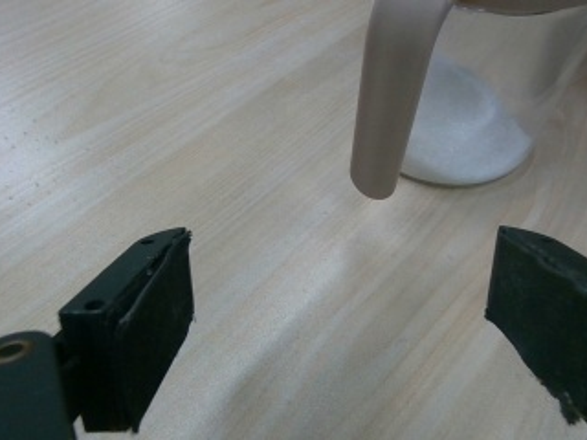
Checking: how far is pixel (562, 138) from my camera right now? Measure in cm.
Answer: 18.7 cm
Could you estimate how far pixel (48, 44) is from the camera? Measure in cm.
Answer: 25.9 cm
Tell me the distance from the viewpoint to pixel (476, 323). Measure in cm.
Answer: 13.6 cm
